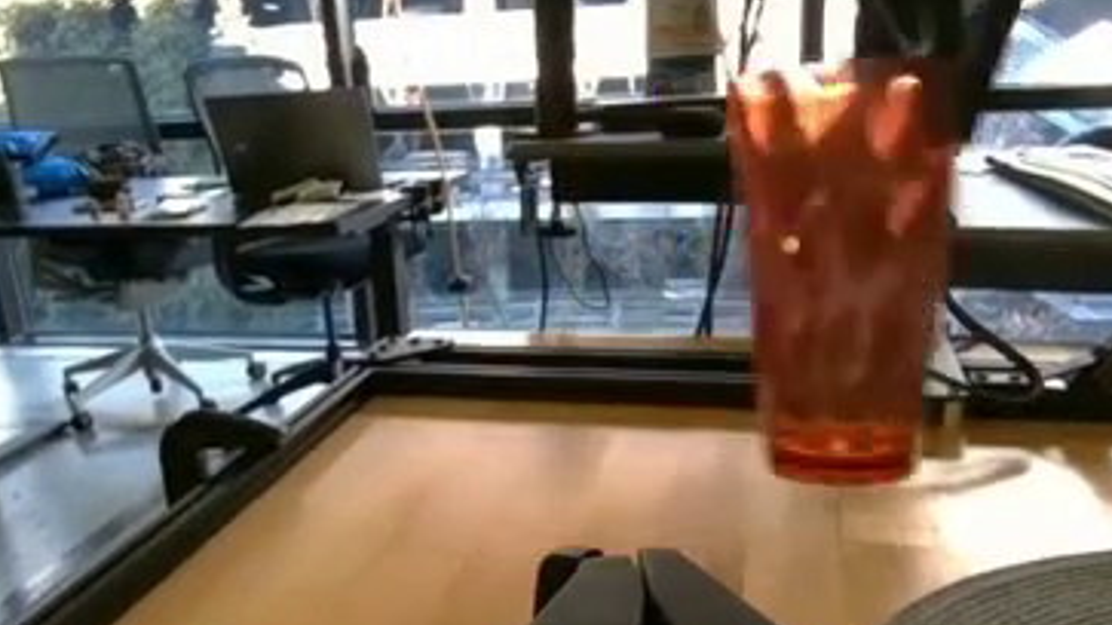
(1) real length of the red cup at (840, 133)? (in cm)
Solution: 16.0
(2) Jaw opening for the red cup at (840, 133)? (in cm)
Solution: 7.4
